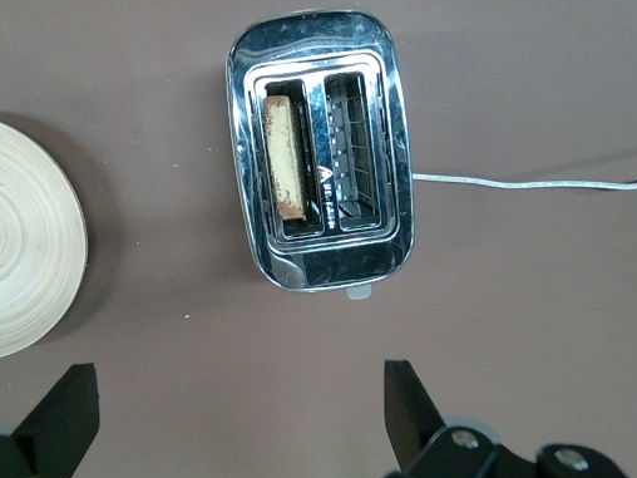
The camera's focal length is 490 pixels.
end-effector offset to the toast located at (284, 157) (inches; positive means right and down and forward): [1, -2, 11]
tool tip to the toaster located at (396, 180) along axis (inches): 11
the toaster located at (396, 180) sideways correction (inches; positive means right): 5
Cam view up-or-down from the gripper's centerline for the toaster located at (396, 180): up
